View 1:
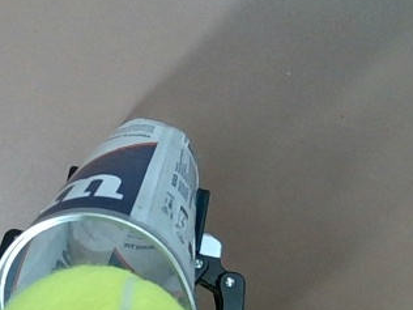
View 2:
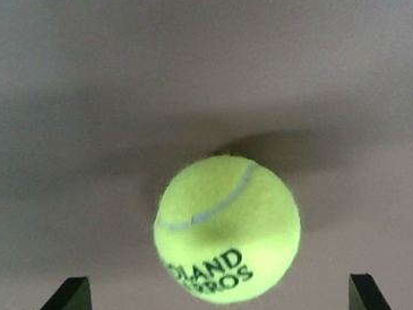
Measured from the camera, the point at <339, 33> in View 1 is 14.2 in away.
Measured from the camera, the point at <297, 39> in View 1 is 14.2 in away.
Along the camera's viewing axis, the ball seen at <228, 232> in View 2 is 7.2 in out.
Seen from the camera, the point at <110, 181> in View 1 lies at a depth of 8.0 in.
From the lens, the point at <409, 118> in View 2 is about 8.0 in away.
